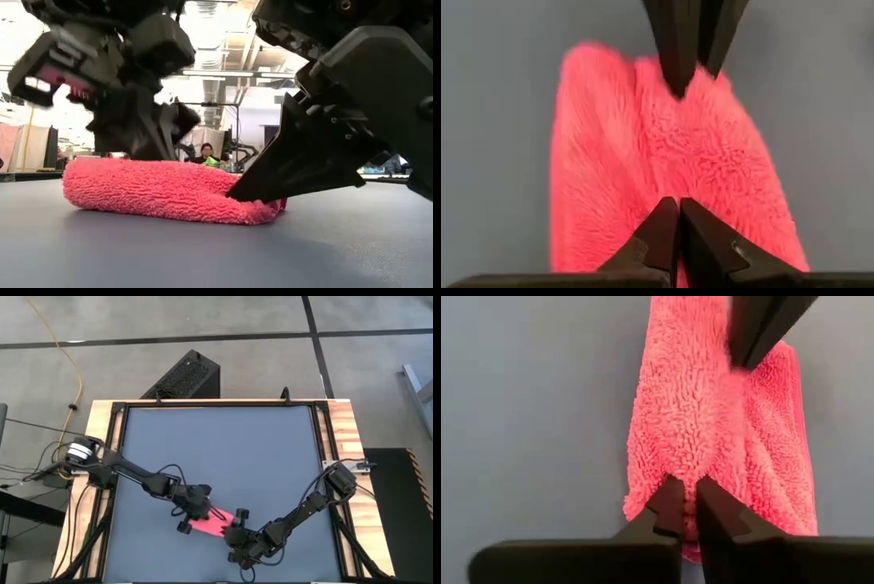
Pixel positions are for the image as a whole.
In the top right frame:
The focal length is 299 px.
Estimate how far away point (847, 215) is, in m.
0.14
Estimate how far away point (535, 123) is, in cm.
14.4
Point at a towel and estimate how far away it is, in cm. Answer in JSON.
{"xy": [629, 151], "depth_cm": 12.7}
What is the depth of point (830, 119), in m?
0.16
